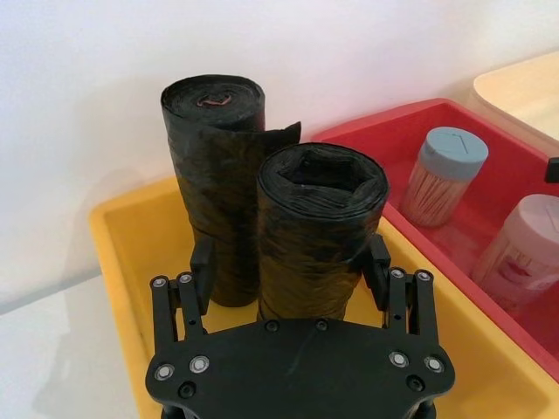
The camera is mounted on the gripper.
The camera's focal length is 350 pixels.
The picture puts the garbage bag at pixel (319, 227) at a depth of 11.3 cm.
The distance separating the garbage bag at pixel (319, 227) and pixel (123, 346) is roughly 12.1 cm.
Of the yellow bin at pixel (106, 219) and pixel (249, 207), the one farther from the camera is the yellow bin at pixel (106, 219).
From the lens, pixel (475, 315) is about 18.6 cm away.
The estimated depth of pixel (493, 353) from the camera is 17.8 cm.
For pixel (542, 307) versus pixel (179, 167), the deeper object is pixel (542, 307).
